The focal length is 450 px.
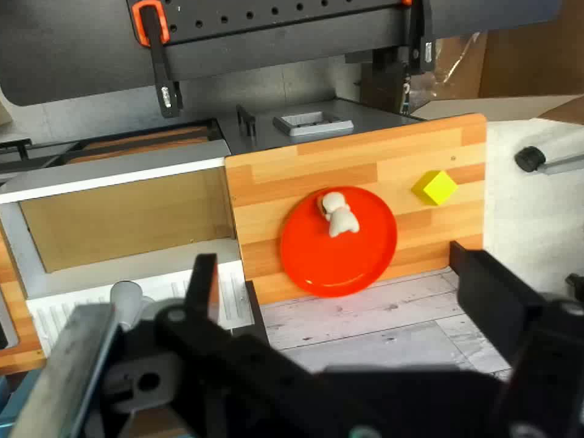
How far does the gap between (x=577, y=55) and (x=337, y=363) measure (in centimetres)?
81.9

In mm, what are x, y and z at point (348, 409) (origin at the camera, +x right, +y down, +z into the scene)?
(9, 31, 74)

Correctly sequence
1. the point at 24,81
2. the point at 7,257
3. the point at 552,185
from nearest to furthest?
the point at 24,81
the point at 7,257
the point at 552,185

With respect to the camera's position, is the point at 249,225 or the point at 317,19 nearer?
the point at 317,19

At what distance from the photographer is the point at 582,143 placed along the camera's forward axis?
1344mm

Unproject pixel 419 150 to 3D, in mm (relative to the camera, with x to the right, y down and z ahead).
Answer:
(186, -101, 668)

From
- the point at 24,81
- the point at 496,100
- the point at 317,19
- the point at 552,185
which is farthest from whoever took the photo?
the point at 552,185

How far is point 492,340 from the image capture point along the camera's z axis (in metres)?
0.14

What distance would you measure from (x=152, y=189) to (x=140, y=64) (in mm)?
281

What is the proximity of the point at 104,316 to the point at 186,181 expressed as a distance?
634mm

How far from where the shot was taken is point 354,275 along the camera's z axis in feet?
2.31

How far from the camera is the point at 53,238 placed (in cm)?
70.7

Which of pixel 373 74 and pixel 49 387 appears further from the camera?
pixel 373 74

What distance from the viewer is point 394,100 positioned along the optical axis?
0.89 m

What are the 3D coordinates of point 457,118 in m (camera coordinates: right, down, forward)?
(0.241, -0.147, 0.666)

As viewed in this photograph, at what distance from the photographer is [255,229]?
662mm

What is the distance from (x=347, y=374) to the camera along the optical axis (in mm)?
97

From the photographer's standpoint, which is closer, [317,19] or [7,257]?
[317,19]

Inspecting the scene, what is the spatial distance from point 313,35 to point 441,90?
2.688 feet

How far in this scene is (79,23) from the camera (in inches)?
17.45

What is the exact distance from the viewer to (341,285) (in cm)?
70.4

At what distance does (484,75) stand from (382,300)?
0.84m

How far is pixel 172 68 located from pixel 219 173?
0.26 metres
